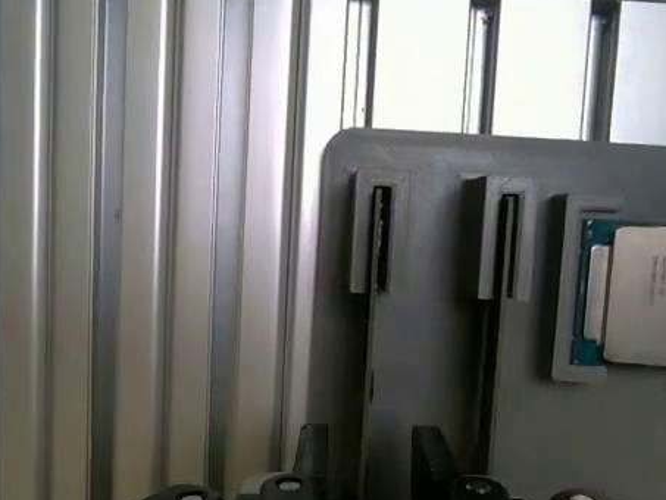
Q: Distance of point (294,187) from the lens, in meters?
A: 0.190 meters.
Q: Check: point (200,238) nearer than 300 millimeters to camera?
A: Yes.
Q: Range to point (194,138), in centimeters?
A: 18.9 centimeters.
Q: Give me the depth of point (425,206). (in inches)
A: 7.3 inches.
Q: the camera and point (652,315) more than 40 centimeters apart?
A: No.
